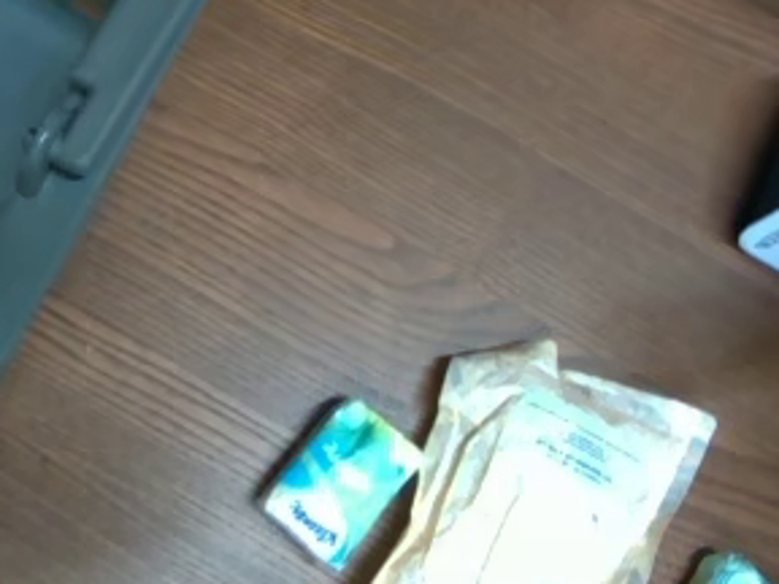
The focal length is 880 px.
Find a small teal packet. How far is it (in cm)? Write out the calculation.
Location: (352, 466)
Edge pixels: (297, 538), (386, 422)
Span in pixels = √((386 − 297)² + (538 − 422)²) = 146 px
Actual span ≈ 7.3 cm
Distance = focal length × actual span ÷ span in pixels = 880 × 7.3 ÷ 146 = 44.0 cm
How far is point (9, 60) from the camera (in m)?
0.443
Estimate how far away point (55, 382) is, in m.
0.454
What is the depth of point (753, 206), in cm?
52.6
